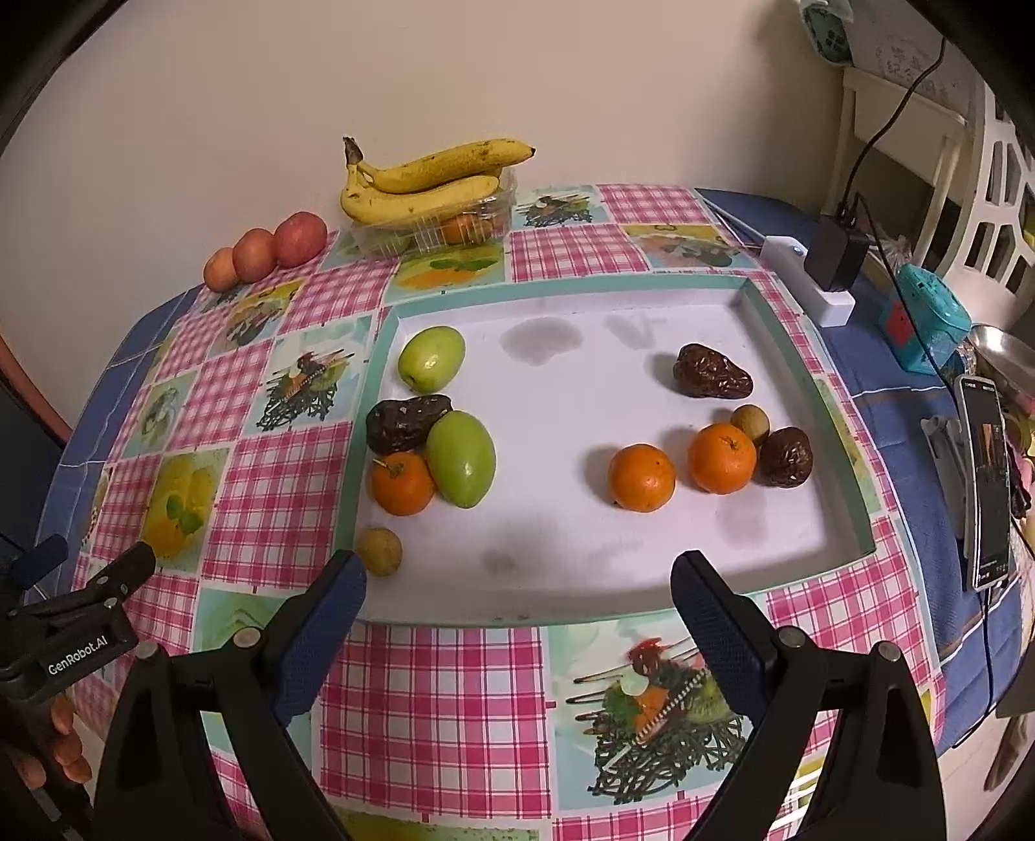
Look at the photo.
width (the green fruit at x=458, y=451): 3.6 cm
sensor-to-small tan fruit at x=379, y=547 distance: 19.3 cm
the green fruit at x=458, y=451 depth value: 20.2 cm
